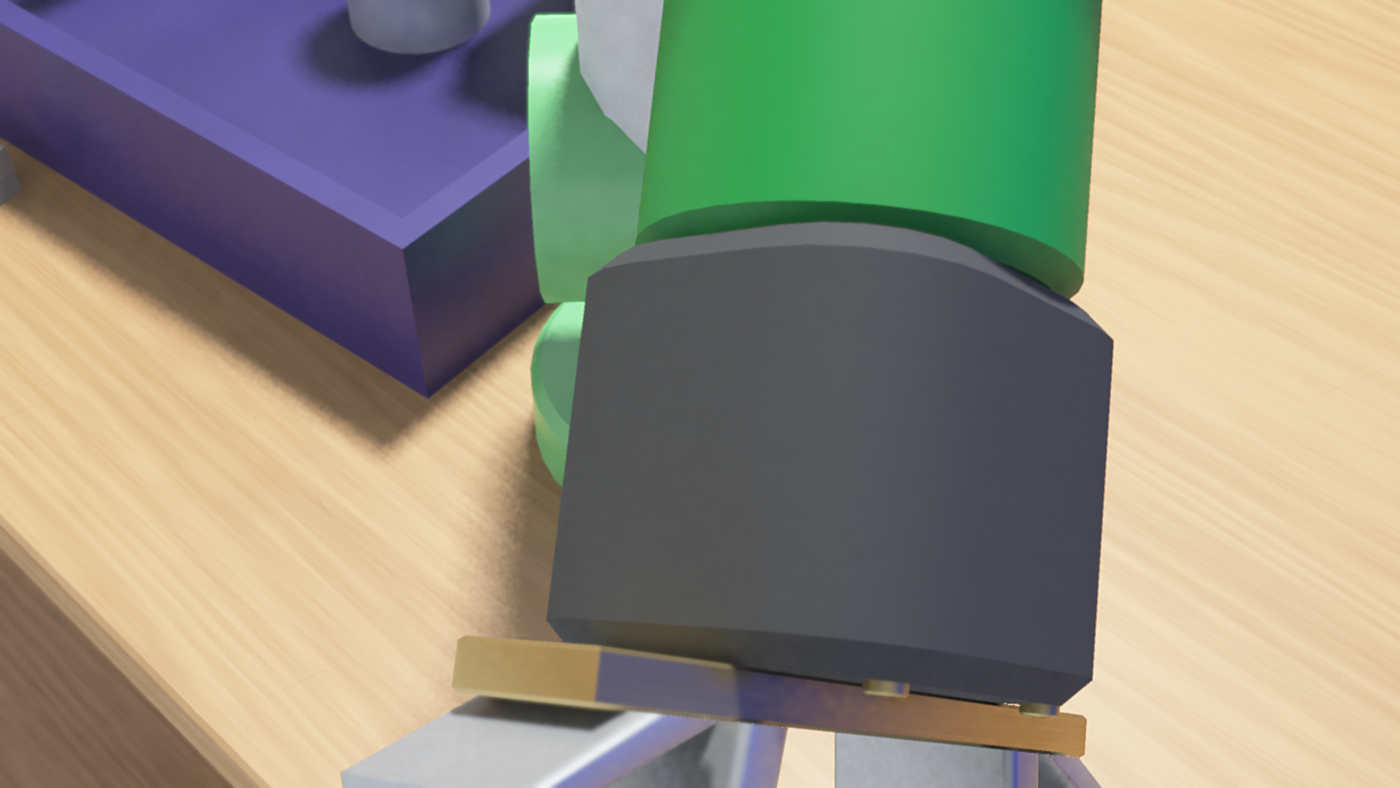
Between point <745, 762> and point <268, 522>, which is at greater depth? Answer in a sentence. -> Point <268, 522> is further.
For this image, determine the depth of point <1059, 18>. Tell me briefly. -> Approximately 8.1 in.
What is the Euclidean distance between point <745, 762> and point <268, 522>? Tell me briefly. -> Best guess: 18.1 in.
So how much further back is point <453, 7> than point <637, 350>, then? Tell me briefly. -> Approximately 23.4 in.
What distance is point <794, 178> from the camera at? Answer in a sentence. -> Point <794, 178> sits about 7.7 in away.
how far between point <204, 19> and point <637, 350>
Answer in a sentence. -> They're about 27.2 in apart.
